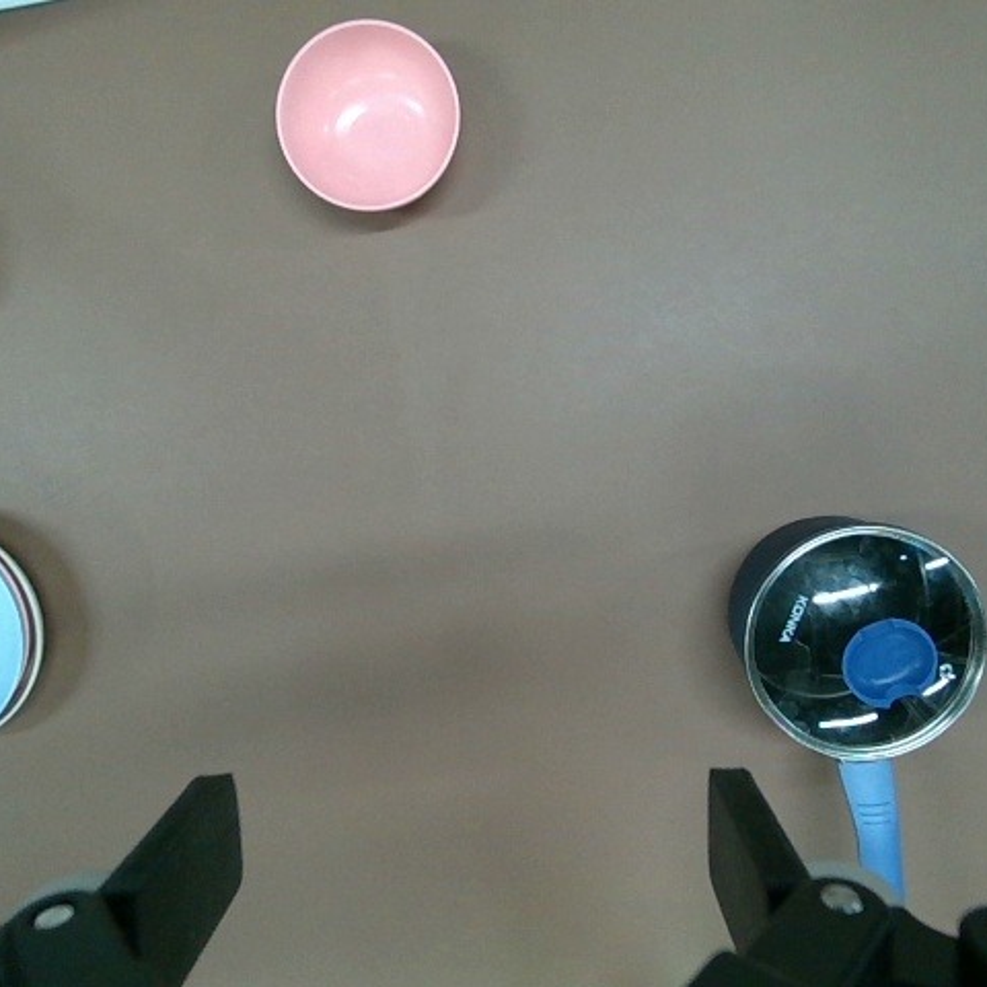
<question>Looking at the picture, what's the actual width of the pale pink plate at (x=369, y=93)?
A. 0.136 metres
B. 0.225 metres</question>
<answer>A.</answer>
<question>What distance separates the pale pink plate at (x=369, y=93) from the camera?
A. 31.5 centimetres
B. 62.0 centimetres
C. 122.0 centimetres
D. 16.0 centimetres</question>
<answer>B.</answer>
